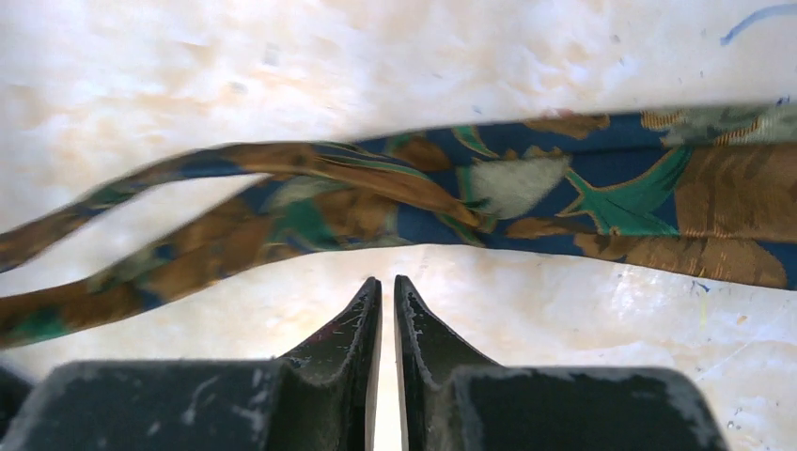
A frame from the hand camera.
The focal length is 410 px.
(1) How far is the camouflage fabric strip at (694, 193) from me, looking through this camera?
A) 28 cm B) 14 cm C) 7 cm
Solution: B
